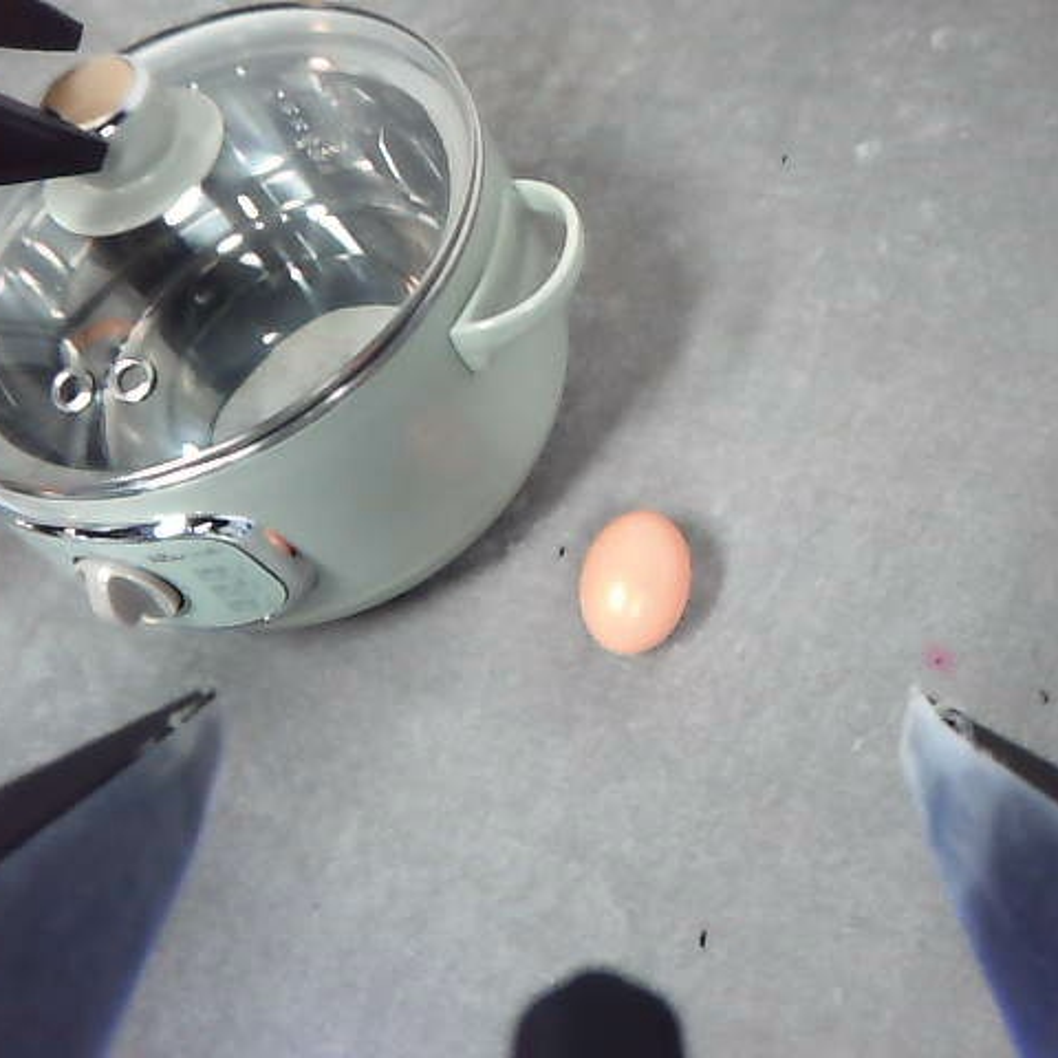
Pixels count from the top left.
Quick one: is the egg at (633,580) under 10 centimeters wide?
yes
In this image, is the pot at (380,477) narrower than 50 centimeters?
yes
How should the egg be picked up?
Close the fingers gently around its sides, using just enough force to hold it without cracking the shell.
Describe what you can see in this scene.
A pale green electric pot with a clear lid stands on a grey surface, and a brownish-pink egg lies beside it. Dark gripper jaws hold the knob on top of the lid, while another pair of gripper fingers is open near the bottom of the view.
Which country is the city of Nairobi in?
Nairobi is in Kenya.
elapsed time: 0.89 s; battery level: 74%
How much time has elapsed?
The elapsed time is 0.89 s.
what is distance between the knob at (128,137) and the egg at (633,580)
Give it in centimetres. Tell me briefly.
approx 23.0 centimeters
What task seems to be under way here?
It looks like one gripper is handling the pot's lid while another gets ready to pick up the egg, probably to put it in the pot.
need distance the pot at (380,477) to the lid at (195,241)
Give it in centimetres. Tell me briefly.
Around 18.2 centimeters, point to point.
